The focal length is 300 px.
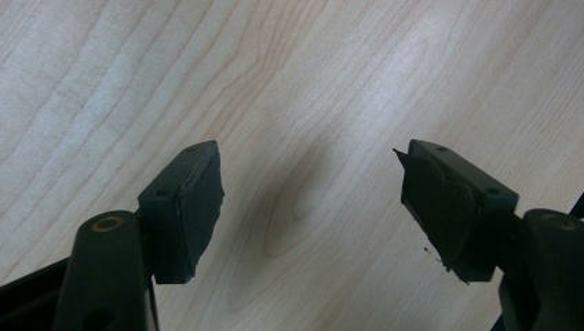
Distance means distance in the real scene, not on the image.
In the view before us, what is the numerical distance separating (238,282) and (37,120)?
0.11m

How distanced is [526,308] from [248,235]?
0.334ft

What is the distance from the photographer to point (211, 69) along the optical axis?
126 mm

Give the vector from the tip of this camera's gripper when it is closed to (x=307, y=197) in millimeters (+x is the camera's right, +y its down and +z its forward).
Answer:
(-2, 7, 26)

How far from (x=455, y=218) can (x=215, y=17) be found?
11.6cm

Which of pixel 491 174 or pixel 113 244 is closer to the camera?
pixel 113 244

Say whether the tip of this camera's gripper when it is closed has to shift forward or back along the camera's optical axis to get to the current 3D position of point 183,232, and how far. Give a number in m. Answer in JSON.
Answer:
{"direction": "back", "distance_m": 0.040}

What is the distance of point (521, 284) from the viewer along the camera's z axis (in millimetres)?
63

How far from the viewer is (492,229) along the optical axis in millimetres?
72

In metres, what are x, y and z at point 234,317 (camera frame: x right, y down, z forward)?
(-0.027, 0.071, 0.139)

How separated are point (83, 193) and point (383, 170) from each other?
5.22 inches

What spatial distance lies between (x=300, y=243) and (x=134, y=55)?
108mm

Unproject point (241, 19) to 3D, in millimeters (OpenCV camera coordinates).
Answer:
(-21, -62, 127)

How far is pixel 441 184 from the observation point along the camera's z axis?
3.29 inches

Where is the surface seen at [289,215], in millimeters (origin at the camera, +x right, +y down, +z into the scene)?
(-1, 23, 139)

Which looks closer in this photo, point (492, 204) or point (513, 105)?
point (492, 204)

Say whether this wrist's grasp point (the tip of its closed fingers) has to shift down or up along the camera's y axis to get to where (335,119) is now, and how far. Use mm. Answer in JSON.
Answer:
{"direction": "up", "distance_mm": 29}

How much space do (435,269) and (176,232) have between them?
0.447ft

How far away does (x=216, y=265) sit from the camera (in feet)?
0.44

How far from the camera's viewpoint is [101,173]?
4.86 inches

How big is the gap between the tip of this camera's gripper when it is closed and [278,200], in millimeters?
29

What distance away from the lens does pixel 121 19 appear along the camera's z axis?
0.12 m

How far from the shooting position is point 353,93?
13.8 centimetres

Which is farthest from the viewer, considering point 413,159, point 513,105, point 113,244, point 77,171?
point 513,105

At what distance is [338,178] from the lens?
0.461ft

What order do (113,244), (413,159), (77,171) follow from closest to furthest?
(113,244) < (413,159) < (77,171)

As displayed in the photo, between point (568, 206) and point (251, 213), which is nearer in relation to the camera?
point (251, 213)
